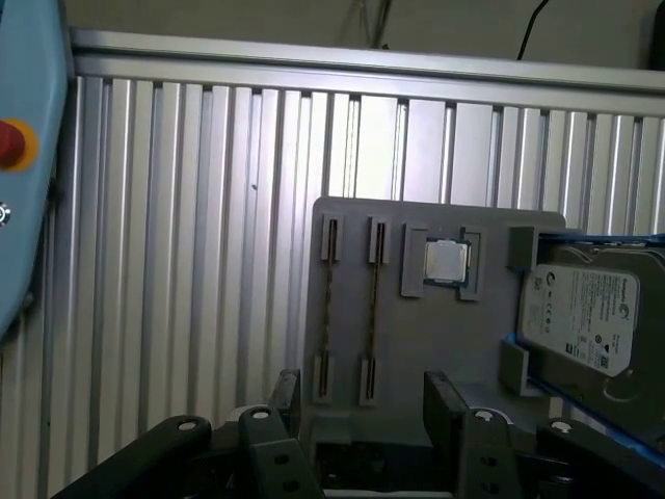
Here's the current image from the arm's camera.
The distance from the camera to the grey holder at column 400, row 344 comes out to 33.1 cm.
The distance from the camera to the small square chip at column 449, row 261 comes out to 32.2 cm.
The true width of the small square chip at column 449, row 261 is 3.3 cm.
